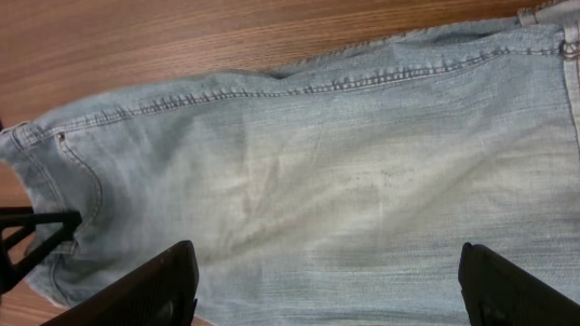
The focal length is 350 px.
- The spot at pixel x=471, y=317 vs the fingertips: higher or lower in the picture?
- lower
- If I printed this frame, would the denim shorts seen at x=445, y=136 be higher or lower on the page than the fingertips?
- higher
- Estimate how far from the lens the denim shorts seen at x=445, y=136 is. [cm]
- 24.3 cm
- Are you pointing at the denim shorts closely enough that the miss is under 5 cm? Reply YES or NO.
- NO
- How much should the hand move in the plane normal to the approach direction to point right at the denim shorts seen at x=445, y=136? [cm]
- right 7.5 cm, down 3.4 cm
